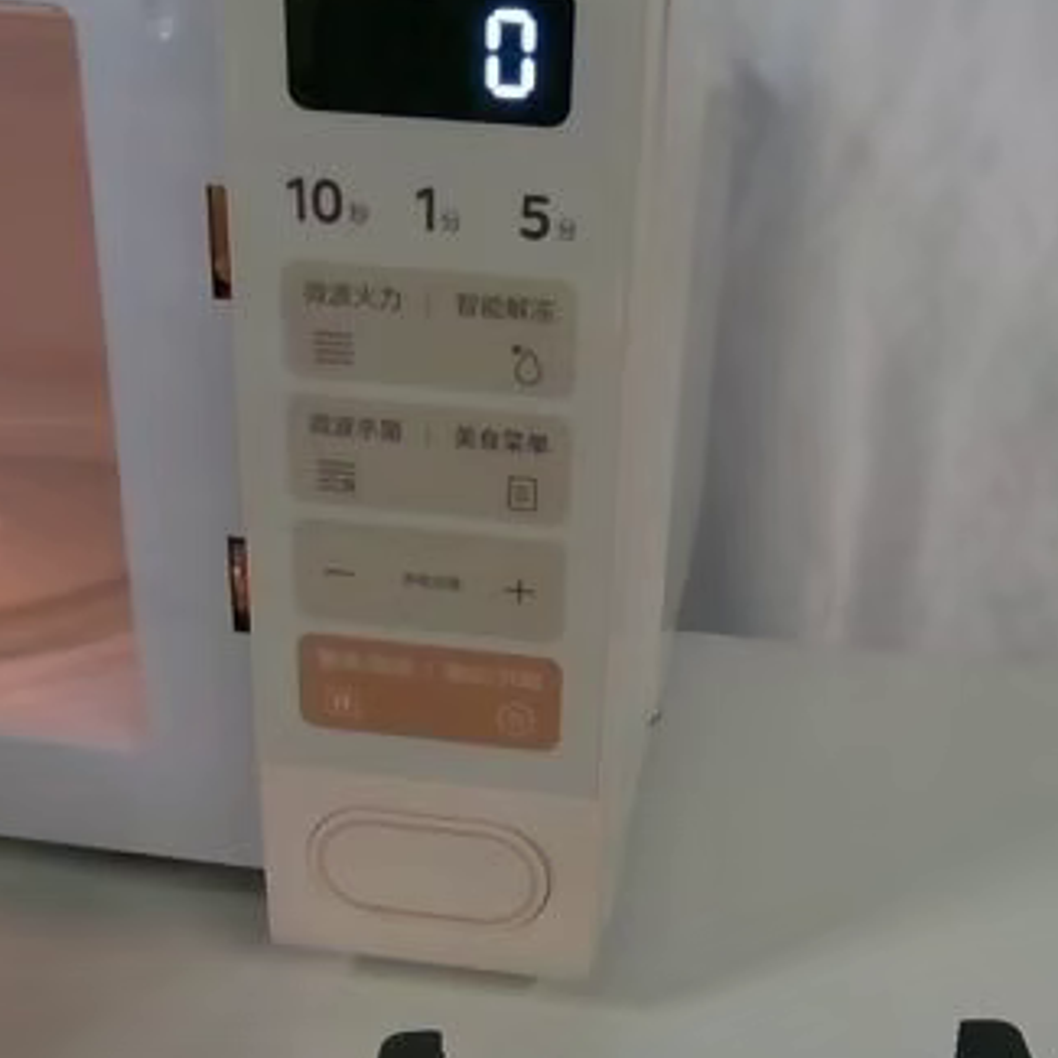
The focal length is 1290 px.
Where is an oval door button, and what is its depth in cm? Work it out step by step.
Pixel: (437, 864)
Edges: (306, 855), (552, 880)
Size in pixels = sqrt((552 - 306)^2 + (880 - 855)^2) = 247 px
True size ≈ 5.8 cm
Distance = focal length * true size / size in pixels = 1290 * 5.8 / 247 = 30.3 cm
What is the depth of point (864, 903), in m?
0.371
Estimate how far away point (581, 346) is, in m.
0.248
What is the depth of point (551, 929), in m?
0.304
